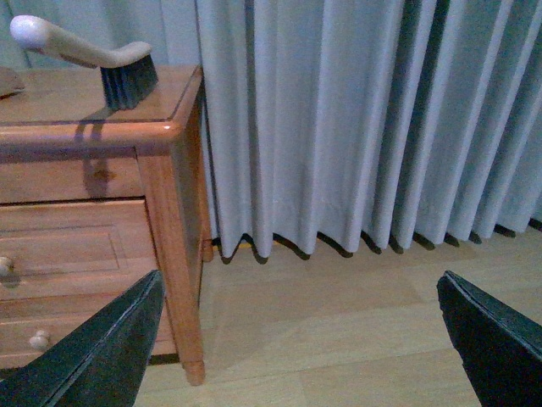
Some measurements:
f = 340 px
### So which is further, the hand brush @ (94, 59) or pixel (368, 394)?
pixel (368, 394)

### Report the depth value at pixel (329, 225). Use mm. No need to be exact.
approx. 946mm

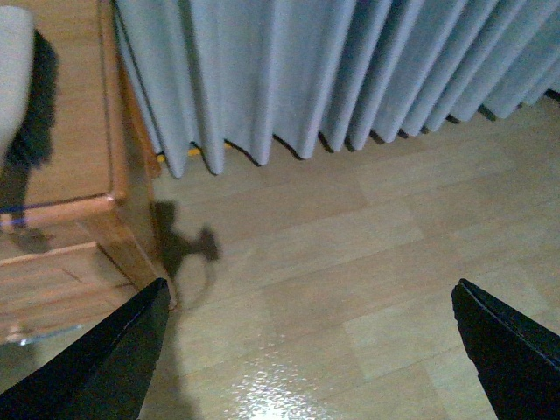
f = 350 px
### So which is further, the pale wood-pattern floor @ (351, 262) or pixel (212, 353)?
the pale wood-pattern floor @ (351, 262)

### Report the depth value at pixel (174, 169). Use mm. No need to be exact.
approx. 871mm

